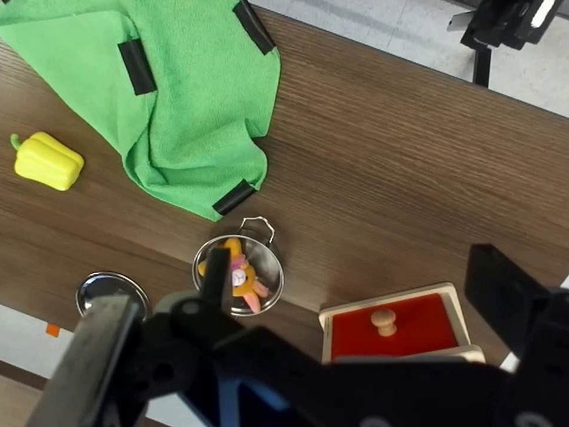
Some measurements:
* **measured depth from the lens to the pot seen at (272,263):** 0.492 m
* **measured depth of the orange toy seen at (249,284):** 0.480 m
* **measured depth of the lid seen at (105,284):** 0.538 m
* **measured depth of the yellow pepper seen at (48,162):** 0.458 m
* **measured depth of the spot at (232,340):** 0.093 m
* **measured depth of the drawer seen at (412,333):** 0.409 m
